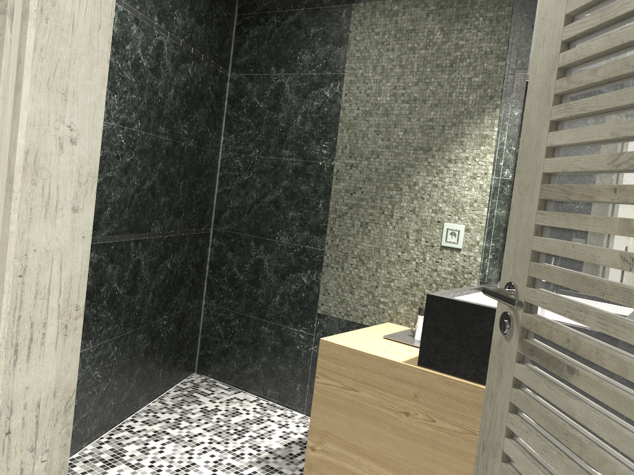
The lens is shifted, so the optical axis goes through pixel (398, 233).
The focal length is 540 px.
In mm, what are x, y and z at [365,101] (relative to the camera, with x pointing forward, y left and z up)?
(3286, 197, 805)

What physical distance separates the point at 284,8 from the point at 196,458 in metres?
2.81

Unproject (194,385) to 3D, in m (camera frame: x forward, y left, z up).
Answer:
(3.75, 1.41, -1.05)

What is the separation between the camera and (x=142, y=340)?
3.16m

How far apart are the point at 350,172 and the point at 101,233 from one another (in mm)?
1397

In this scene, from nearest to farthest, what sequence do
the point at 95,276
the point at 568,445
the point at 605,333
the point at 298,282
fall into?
the point at 605,333
the point at 568,445
the point at 95,276
the point at 298,282

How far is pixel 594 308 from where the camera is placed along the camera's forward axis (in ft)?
3.76

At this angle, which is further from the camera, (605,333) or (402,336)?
(402,336)

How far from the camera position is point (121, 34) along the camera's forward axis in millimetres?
2566

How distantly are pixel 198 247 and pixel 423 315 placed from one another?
71.2 inches

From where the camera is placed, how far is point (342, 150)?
11.0ft

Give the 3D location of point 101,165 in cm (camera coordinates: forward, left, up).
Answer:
(255, 140, 32)

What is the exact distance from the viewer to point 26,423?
2.32 feet

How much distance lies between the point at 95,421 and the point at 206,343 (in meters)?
1.18

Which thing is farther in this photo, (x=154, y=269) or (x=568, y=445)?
(x=154, y=269)

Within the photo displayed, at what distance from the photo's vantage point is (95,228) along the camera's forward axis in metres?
2.57

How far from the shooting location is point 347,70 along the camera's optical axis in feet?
11.0

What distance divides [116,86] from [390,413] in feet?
6.57

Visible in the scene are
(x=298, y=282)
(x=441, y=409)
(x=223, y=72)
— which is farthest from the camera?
(x=223, y=72)

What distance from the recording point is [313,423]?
2628 mm

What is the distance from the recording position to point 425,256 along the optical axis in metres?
3.06

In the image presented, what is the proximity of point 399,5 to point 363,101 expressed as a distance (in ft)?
1.94

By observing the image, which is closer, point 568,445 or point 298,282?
point 568,445
